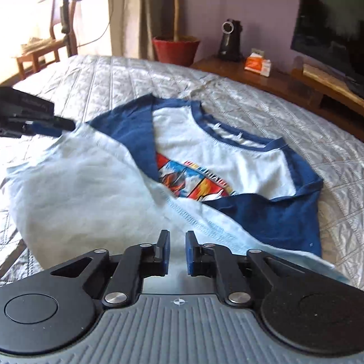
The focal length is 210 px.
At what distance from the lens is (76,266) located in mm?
72

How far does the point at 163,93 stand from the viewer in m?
0.408

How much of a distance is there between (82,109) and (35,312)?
1.322 ft

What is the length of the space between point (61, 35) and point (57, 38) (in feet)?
0.246

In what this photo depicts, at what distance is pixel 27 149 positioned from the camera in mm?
289

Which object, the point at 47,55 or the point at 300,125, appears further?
the point at 47,55

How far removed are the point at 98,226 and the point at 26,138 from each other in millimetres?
287

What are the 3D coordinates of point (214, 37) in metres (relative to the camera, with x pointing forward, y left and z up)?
(1.118, -0.214, 0.944)

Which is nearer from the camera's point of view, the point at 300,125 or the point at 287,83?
the point at 300,125

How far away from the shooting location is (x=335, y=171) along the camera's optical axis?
28.6cm

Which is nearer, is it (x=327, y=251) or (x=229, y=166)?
(x=327, y=251)

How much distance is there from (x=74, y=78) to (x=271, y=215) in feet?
1.935

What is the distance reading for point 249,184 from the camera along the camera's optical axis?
0.823ft

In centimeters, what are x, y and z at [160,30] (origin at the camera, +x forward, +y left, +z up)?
(108.0, 13.6, 97.3)

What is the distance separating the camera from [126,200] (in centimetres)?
18.8

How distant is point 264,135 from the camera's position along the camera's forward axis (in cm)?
33.1

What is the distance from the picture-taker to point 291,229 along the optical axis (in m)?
0.202
